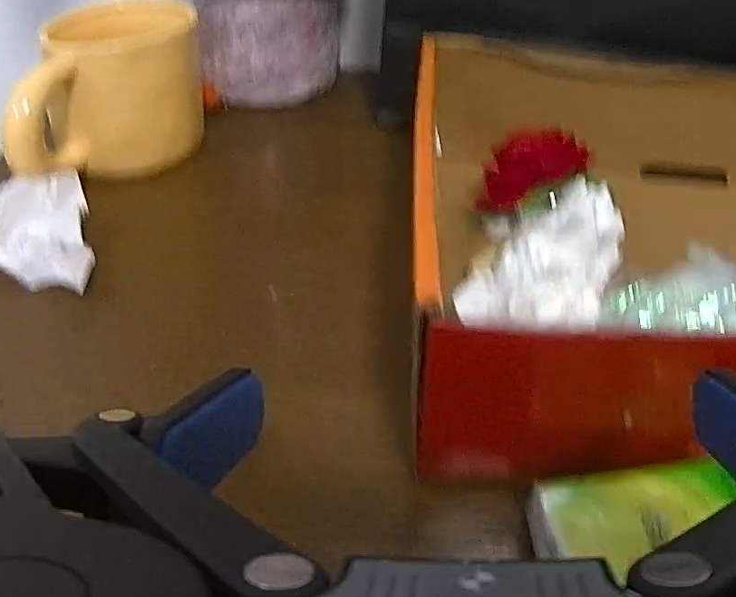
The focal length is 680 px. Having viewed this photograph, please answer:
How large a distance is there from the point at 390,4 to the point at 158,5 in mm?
144

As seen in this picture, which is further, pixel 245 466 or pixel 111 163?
pixel 111 163

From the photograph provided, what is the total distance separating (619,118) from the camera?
0.352m

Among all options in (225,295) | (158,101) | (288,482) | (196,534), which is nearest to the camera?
(196,534)

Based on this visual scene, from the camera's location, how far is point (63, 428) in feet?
0.732

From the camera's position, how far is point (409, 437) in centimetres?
22.7

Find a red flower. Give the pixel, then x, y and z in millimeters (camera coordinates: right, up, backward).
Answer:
(532, 168), at (73, 58, -292)

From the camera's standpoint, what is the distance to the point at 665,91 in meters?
0.337

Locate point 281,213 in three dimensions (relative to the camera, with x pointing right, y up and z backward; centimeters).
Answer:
(-4.4, 4.2, -33.6)

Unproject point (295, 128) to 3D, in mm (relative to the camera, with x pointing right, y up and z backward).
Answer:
(-47, 105, -412)

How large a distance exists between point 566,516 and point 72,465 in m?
0.133

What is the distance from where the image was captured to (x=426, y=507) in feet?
0.673

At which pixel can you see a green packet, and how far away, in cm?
(627,507), 17.4 cm

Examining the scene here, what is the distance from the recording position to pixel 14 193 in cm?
29.9

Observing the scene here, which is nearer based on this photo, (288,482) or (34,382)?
(288,482)

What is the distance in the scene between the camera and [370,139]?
1.325 feet

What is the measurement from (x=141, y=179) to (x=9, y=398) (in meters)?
0.163

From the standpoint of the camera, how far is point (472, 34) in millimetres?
382

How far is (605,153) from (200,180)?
23.0cm

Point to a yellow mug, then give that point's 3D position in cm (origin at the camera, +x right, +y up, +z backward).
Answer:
[121,86], at (-13.2, 10.5, -32.5)
